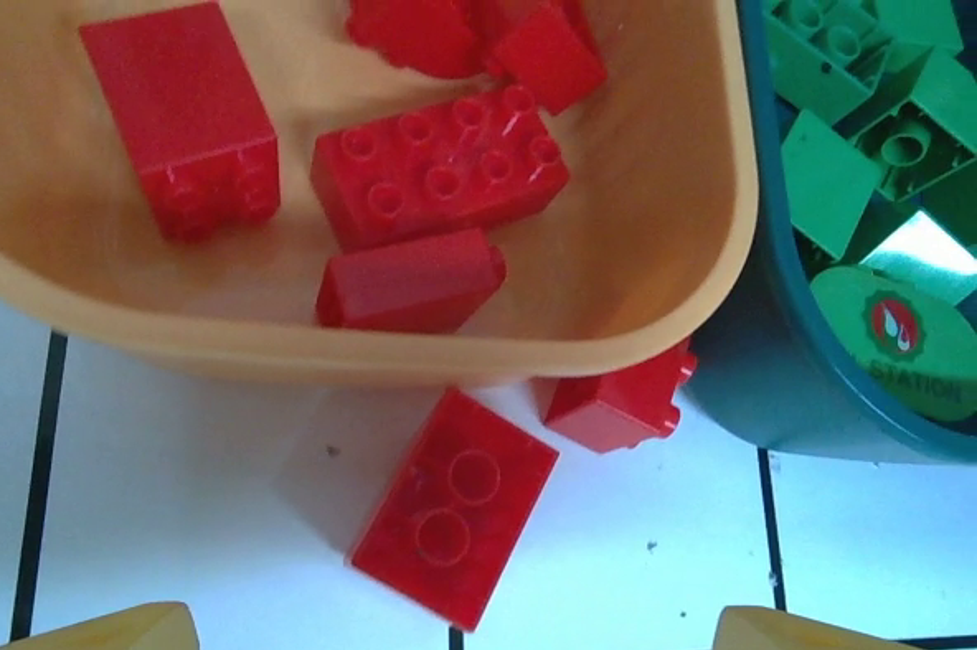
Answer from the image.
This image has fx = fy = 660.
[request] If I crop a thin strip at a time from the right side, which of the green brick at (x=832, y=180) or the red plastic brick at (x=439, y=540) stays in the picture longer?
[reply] the red plastic brick
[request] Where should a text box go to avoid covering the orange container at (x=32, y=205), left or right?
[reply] right
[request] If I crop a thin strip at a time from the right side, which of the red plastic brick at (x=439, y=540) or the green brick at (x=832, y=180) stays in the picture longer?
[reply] the red plastic brick
